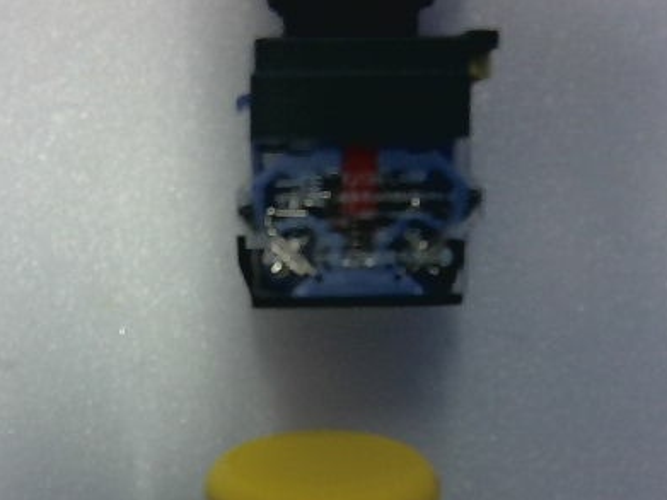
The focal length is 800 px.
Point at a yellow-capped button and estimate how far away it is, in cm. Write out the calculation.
Location: (321, 485)
Opposite edges: (207, 484), (437, 484)
Size in pixels = 437 - 207 = 230 px
True size ≈ 4.2 cm
Distance from the camera = focal length * true size / size in pixels = 800 * 4.2 / 230 = 14.6 cm
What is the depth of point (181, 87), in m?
0.166
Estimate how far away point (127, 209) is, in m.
0.170
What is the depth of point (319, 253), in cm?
13.6
